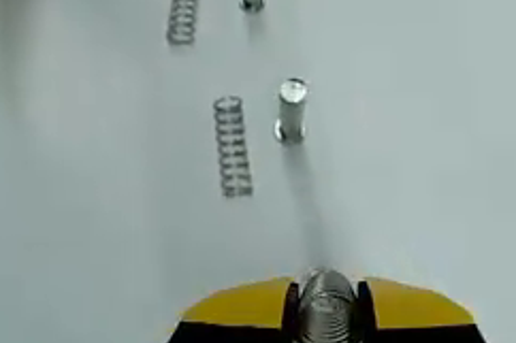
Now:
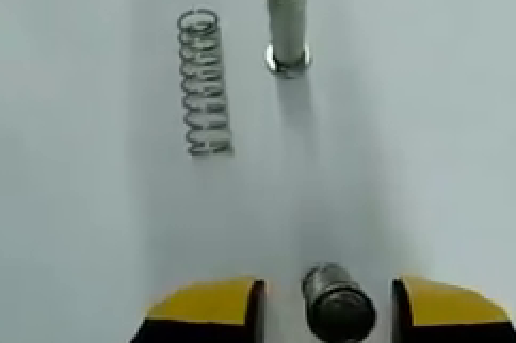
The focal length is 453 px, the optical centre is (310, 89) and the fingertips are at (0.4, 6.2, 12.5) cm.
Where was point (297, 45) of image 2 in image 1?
[297, 126]
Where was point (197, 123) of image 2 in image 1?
[229, 174]
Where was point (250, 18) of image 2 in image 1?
[262, 100]
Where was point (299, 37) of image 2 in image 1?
[299, 122]
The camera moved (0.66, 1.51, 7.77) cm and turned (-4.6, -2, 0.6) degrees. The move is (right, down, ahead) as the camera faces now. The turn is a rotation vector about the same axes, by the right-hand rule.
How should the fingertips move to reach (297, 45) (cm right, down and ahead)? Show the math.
In image 1: (297, 126)
Lens distortion: small
Without the rotation = (297, 126) rotated by (4.6, 2, -0.6) degrees = (313, 90)
Shift in y = 90 − 45 = 45 px
Pixels from centre = 90 − 89 = 1 px
Depth = (focal length × move down − pixels from centre × move ahead) ÷ shift = (453 × 1.51 − 1 × 7.77) ÷ 45 = (684.03 − 7.77) ÷ 45 = 676.26 ÷ 45 = 15.0 cm
Right of the camera = (x − centre x) × depth ÷ focal length = (297 − 310) × 15.0 ÷ 453 = -0.4 cm
Down from the camera = (y − centre y) × depth ÷ focal length = (45 − 89) × 15.0 ÷ 453 = -1.5 cm
Offset = (right, down, depth) − fingertips = (-0.4, -1.5, 15.0) − (0.4, 6.2, 12.5) = (-0.8, -7.7, 2.5) cm
Between the fingers? no
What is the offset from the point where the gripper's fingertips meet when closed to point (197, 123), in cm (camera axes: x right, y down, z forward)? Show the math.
In image 1: (229, 174)
Lens distortion: small
Without the rotation = (229, 174) rotated by (4.6, 2, -0.6) degrees = (247, 137)
Shift in x = 247 − 197 = 50 px
Pixels from centre = 247 − 310 = -63 px
Depth = (focal length × move right − pixels from centre × move ahead) ÷ shift = (453 × 0.66 − (-63) × 7.77) ÷ 50 = (298.98 − (-489.51)) ÷ 50 = 788.49 ÷ 50 = 15.8 cm
Right of the camera = (x − centre x) × depth ÷ focal length = (197 − 310) × 15.8 ÷ 453 = -3.9 cm
Down from the camera = (y − centre y) × depth ÷ focal length = (123 − 89) × 15.8 ÷ 453 = 1.2 cm
Offset = (right, down, depth) − fingertips = (-3.9, 1.2, 15.8) − (0.4, 6.2, 12.5) = (-4.3, -5.0, 3.3) cm
Between the fingers? no
